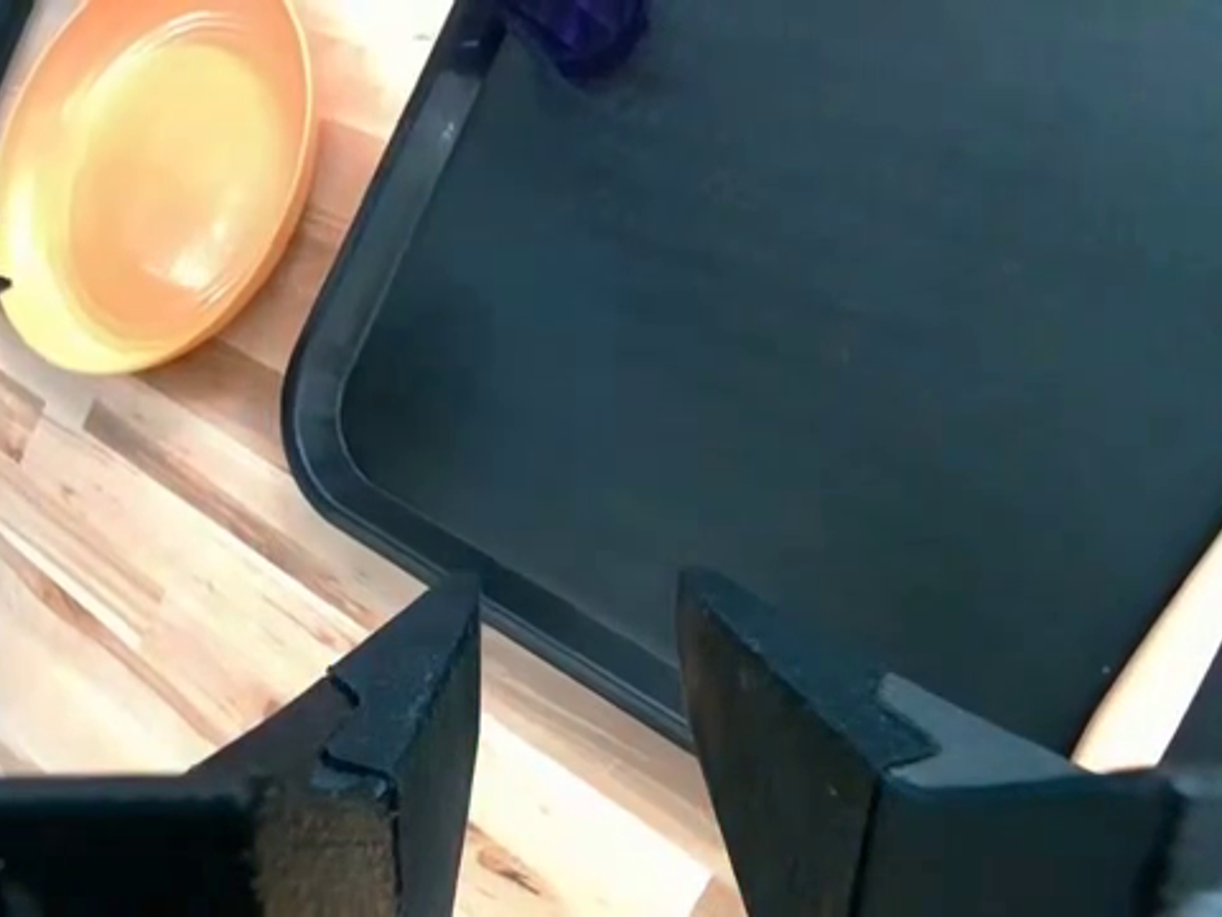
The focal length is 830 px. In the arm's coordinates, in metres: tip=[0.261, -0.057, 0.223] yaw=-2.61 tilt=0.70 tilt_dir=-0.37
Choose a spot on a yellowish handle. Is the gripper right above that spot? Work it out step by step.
Yellowish handle: at (1136, 722)
Where the gripper would land: (822, 602)
Offset right in the picture ≈ 0.096 m
Offset up in the picture ≈ -0.039 m
Picture right, in the arm's axes = (cos(yaw), sin(yaw)) = (cos(-2.61), sin(-2.61)) = (-0.862, -0.507)
Picture up, in the arm's axes = (-sin(yaw), cos(yaw)) = (0.507, -0.862)
Move = offset right * picture right + offset up * picture up = 0.096 * (-0.862, -0.507) + (-0.039) * (0.507, -0.862) = (-0.103, -0.015) m
New position = tip + move = (0.261, -0.057) + (-0.103, -0.015) = (0.158, -0.072) m
Distance to move = sqrt((-0.103)^2 + (-0.015)^2) = 0.104 m
Lined up (within 0.02 m)? 0.104 >= 0.02, so no
